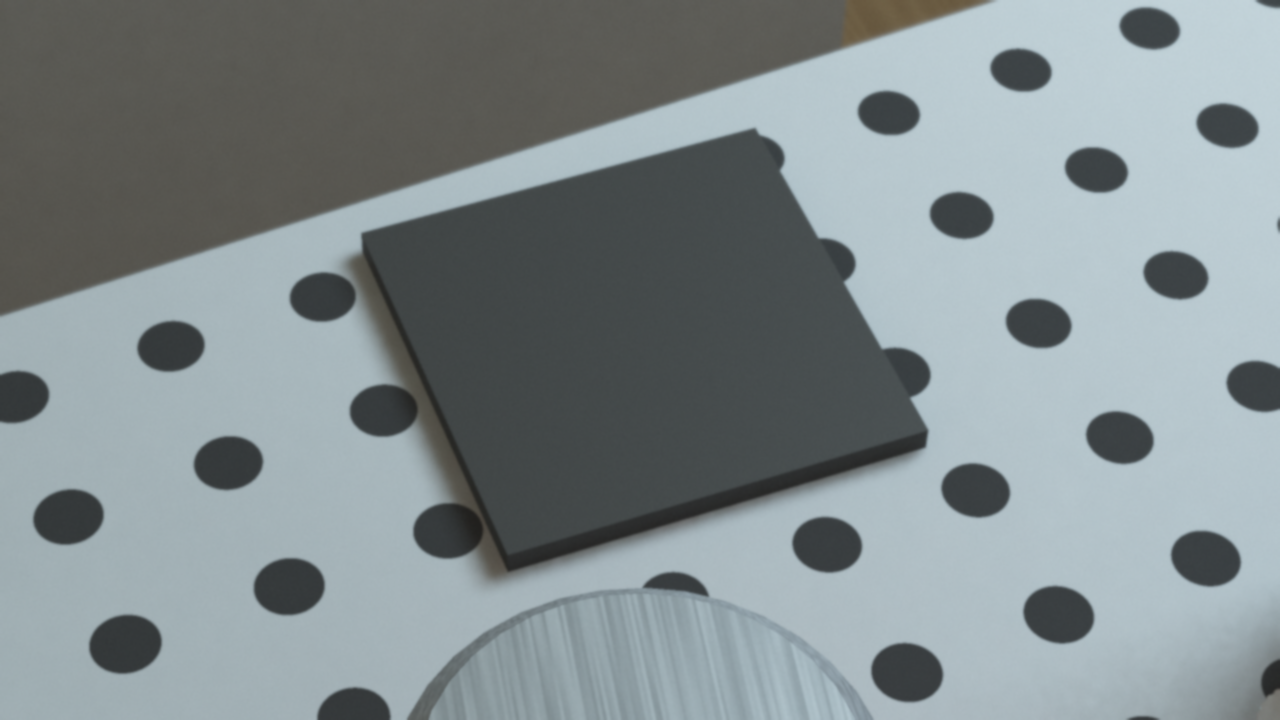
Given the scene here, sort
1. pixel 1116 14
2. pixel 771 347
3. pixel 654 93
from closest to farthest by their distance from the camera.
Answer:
pixel 771 347, pixel 1116 14, pixel 654 93

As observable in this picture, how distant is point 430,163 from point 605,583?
0.40 metres

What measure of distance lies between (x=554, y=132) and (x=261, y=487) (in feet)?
1.32

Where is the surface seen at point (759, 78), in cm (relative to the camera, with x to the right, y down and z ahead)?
(2.6, -6.2, 72.7)

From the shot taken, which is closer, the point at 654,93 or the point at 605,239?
the point at 605,239

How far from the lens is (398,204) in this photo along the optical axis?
2.297ft

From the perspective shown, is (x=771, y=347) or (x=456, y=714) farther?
(x=771, y=347)

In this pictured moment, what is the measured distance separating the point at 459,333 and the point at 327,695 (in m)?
0.09

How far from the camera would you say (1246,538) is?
0.65 meters

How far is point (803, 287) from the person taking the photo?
0.68 meters

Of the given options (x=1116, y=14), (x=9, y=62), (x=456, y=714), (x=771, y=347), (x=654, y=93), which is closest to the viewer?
(x=456, y=714)

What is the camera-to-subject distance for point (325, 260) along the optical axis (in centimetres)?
68.9

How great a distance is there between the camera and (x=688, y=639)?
0.49 metres

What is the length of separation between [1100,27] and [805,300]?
112 millimetres

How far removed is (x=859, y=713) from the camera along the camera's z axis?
1.605ft

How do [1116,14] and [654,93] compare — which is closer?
[1116,14]

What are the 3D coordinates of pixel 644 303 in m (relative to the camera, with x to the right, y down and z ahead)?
(0.001, -0.012, 0.676)

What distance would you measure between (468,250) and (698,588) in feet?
0.31

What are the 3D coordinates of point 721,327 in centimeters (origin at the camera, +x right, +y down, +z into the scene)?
(1.7, -0.7, 67.3)

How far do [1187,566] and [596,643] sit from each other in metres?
0.19

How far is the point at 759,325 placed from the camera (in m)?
0.67

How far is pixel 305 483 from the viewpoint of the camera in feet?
2.14

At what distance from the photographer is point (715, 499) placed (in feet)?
2.12
